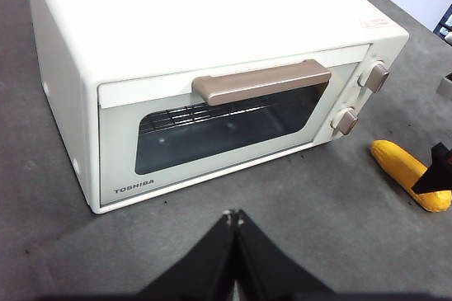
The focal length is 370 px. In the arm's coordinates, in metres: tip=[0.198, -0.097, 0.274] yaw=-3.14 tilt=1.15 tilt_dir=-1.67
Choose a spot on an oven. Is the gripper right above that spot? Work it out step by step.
Oven: pixel (212, 72)
Going straight down, the gripper lands: below the image
Offset right in the image ≈ -0.003 m
Offset up in the image ≈ 0.192 m
Image right, in the arm's axes = (cos(yaw), sin(yaw)) = (cos(-3.14), sin(-3.14)) = (-1.000, -0.002)
Image up, in the arm's axes = (-sin(yaw), cos(yaw)) = (0.002, -1.000)
Move = offset right * image right + offset up * image up = -0.003 * (-1.000, -0.002) + 0.192 * (0.002, -1.000) = (0.003, -0.192) m
Goal = tip + move = (0.198, -0.097) + (0.003, -0.192) = (0.201, -0.289) m
Distance to move = sqrt(0.003^2 + (-0.192)^2) = 0.192 m
Lined up (within 0.02 m)? 0.192 >= 0.02, so no
